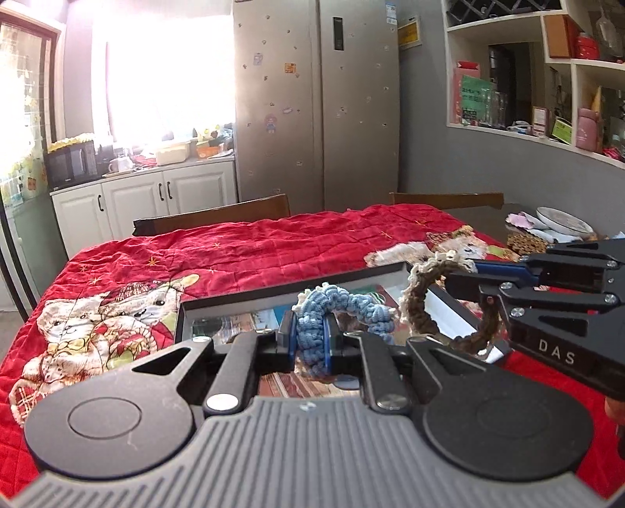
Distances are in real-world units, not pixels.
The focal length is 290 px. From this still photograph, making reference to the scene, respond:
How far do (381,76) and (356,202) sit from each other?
0.742 metres

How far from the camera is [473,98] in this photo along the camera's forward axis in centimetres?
104.1

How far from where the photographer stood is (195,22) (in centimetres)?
158.1

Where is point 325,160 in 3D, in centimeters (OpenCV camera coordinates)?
(9.0, -46.3, 148.1)

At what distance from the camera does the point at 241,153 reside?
135.9 cm

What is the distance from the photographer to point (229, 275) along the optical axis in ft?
1.500

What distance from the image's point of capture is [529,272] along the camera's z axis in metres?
0.141

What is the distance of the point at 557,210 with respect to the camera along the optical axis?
69.2 cm

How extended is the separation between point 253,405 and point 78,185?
6.803ft

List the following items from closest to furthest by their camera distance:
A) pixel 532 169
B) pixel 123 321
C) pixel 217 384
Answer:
pixel 217 384 < pixel 123 321 < pixel 532 169

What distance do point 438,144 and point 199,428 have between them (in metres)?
1.554

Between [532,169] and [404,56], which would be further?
[404,56]

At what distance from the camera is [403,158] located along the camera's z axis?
1632 millimetres

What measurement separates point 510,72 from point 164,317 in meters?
1.754

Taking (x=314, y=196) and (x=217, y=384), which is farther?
(x=314, y=196)

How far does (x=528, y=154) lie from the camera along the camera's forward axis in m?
0.825

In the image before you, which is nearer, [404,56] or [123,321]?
[123,321]

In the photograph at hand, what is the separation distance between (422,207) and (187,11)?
87.72 inches

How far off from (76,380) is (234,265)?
0.322m

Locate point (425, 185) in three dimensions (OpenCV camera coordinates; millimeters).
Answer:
(639, -343, 1485)

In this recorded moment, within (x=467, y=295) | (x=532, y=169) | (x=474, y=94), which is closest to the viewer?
(x=467, y=295)

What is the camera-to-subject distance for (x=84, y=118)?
155.9 centimetres

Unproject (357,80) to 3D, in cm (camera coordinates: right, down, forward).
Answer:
(25.6, -88.7, 134.6)
